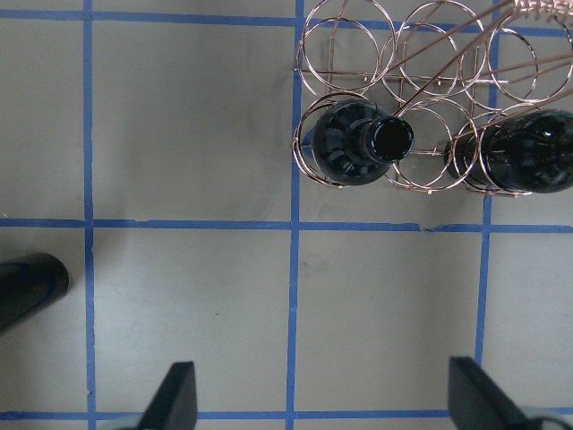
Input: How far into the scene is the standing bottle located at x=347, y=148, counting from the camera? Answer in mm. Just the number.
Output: 300
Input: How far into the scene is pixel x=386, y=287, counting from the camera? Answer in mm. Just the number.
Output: 514
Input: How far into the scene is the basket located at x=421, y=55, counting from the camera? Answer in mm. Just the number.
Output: 493
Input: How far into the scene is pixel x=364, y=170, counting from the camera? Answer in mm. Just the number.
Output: 329
